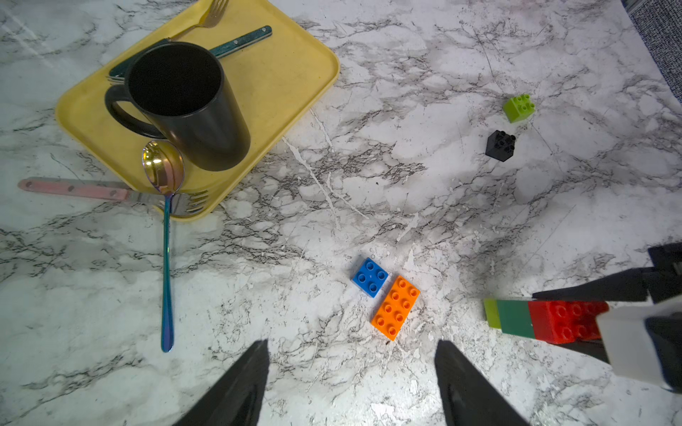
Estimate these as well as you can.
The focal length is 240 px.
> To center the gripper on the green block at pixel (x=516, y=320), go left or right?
Right, no doubt.
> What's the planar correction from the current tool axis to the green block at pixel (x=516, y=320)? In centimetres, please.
Move the gripper 16.4 cm right and 10.1 cm down.
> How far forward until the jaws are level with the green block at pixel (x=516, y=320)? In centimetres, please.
10.3 cm.
